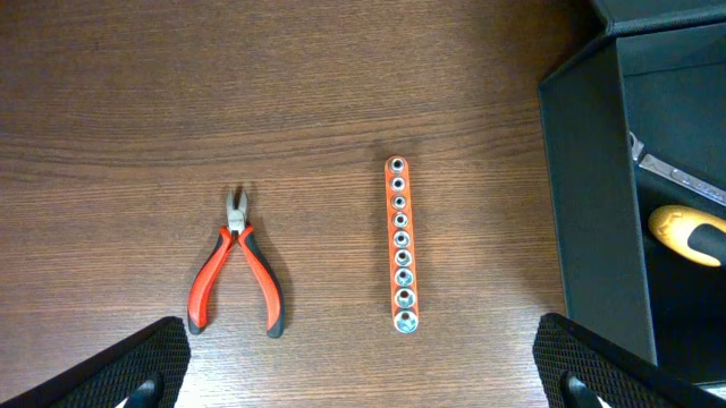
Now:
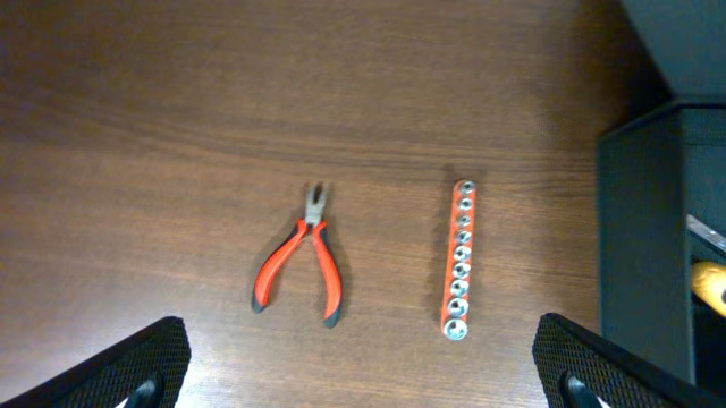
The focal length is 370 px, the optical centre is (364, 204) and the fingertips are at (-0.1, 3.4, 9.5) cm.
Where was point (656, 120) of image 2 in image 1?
[592, 55]
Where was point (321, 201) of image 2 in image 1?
[242, 204]
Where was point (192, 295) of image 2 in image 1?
[126, 326]
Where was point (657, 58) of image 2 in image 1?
out of view
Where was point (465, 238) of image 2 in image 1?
[403, 222]
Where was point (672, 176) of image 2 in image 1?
[613, 119]
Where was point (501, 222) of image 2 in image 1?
[445, 195]
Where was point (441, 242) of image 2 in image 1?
[381, 228]
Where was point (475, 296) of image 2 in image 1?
[427, 279]
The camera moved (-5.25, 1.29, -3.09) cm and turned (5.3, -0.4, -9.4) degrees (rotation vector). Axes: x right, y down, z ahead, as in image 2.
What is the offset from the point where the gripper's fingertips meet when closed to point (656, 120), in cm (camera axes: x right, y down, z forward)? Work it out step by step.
Match in image 1: (592, 55)
Lens distortion: small
With the camera's turn undone = (592, 55) rotated by (-5.3, 0.4, 9.4) degrees = (607, 131)
Disparity in x = 607 - 656 = -49 px
Pixels from centre = 607 - 364 = 243 px
Depth = (focal length × move right - pixels from centre × move ahead) / disparity = (370 × (-5.25) - 243 × (-3.09)) / (-49) = (-1942.5 - (-750.87)) / (-49) = -1191.63 / (-49) = 24.3 cm
Right of the camera ≈ 19.5 cm
Down from the camera ≈ -5.6 cm
From the fingertips = (right, down, depth) - fingertips = (19.5, -5.6, 24.3) - (-0.1, 3.4, 9.5) = (19.6, -9.0, 14.8) cm
Would the fingertips close on that exact spot? no
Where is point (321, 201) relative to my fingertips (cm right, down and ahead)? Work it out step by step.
Match in image 1: (242, 204)
Lens distortion: small
With the camera's turn undone = (242, 204) rotated by (-5.3, 0.4, 9.4) degrees = (243, 218)
Disparity in x = 243 - 321 = -78 px
Pixels from centre = 243 - 364 = -121 px
Depth = (focal length × move right - pixels from centre × move ahead) / disparity = (370 × (-5.25) - (-121) × (-3.09)) / (-78) = (-1942.5 - 373.89) / (-78) = -2316.39 / (-78) = 29.7 cm
Right of the camera = (x - centre x) × depth / focal length = (321 - 364) × 29.7 / 370 = -3.5 cm
Down from the camera = (y - centre y) × depth / focal length = (201 - 204) × 29.7 / 370 = -0.2 cm
From the fingertips = (right, down, depth) - fingertips = (-3.5, -0.2, 29.7) - (-0.1, 3.4, 9.5) = (-3.4, -3.6, 20.2) cm
Would the fingertips close on that exact spot? no
